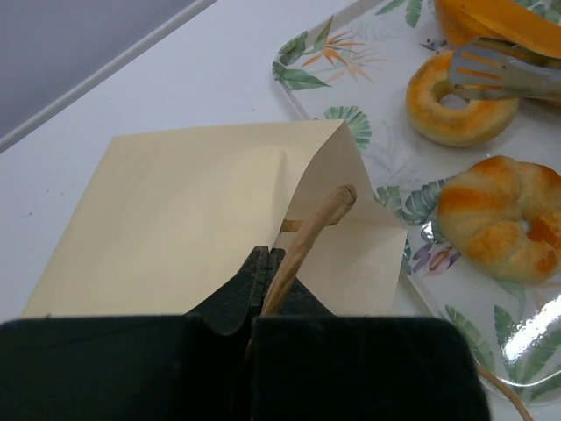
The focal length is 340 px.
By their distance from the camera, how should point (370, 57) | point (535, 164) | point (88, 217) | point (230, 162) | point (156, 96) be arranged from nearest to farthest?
1. point (230, 162)
2. point (88, 217)
3. point (535, 164)
4. point (370, 57)
5. point (156, 96)

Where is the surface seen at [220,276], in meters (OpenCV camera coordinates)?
(-0.034, 0.033, 0.186)

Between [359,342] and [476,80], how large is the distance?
35.8cm

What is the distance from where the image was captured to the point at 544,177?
284mm

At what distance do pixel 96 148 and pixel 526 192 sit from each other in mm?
501

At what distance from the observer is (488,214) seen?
27.4cm

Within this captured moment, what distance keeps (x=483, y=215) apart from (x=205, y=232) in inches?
8.69

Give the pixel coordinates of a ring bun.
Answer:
(447, 110)

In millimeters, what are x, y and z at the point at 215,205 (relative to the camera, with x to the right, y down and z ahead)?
(-41, -6, 208)

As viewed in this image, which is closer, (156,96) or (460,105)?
(460,105)

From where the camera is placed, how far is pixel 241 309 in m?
0.082

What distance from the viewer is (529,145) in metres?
0.328

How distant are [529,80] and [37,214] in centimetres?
58.5

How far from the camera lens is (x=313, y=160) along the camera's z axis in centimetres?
18.4

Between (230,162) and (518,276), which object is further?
(518,276)

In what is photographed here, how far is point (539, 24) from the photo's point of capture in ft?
0.996

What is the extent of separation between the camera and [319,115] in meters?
0.398

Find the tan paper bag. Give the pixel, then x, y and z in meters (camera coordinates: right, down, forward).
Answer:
[184,210], at (-0.063, -0.003, 0.219)

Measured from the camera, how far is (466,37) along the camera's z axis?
0.335 meters

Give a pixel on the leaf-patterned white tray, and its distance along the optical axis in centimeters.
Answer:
(386, 158), 36.0 centimeters
